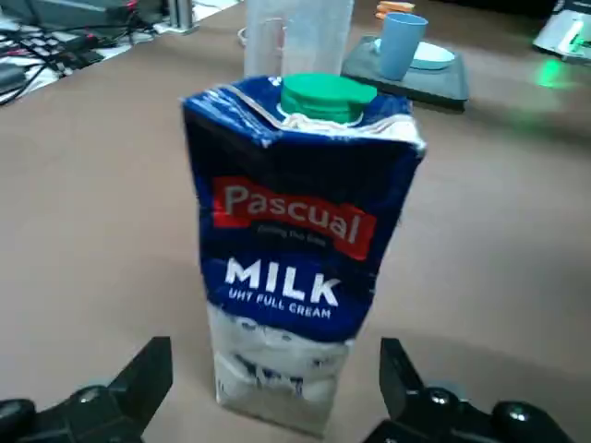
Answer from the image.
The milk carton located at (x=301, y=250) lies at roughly 13.3 centimetres from the camera.
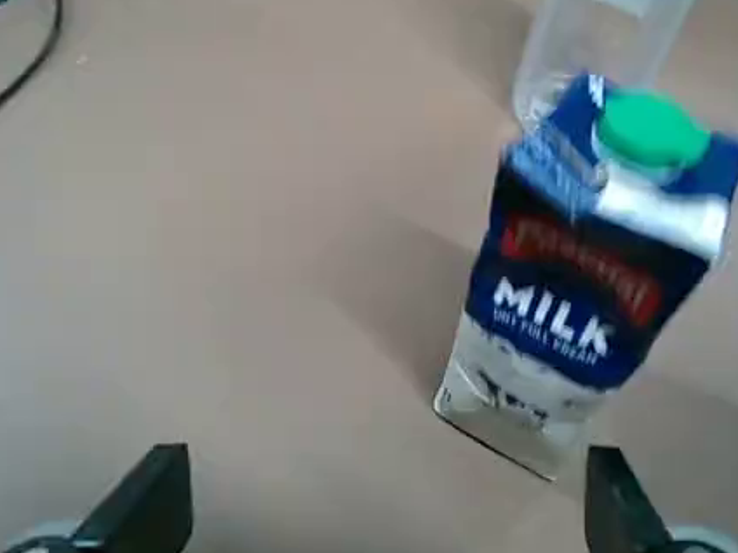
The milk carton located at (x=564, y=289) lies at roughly 22.5 centimetres from the camera.
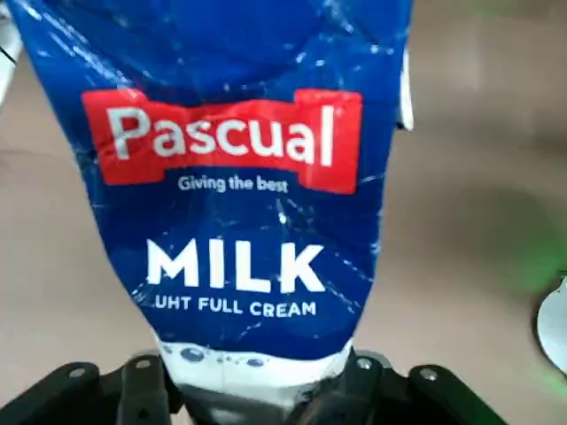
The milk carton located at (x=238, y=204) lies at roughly 7.4 centimetres from the camera.
